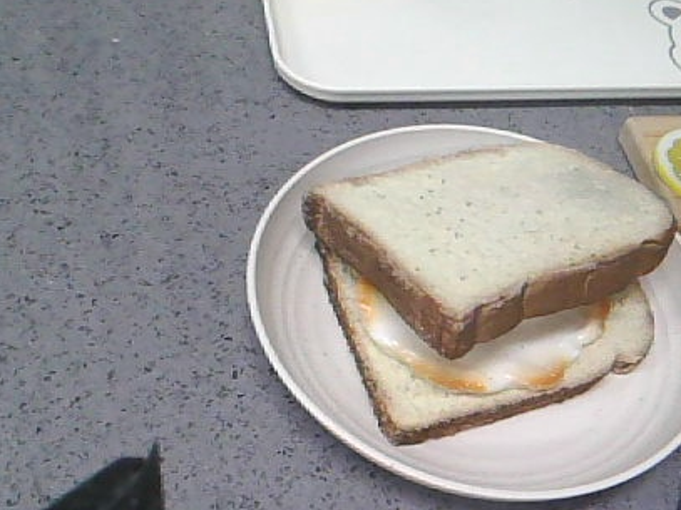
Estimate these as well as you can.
Which side should I shove the sandwich from, right or left, so it slides out of the frame across the closer side edge?
left

For a person standing where the camera is and facing the same way, which hand, left or right, is farther from the sandwich?
left

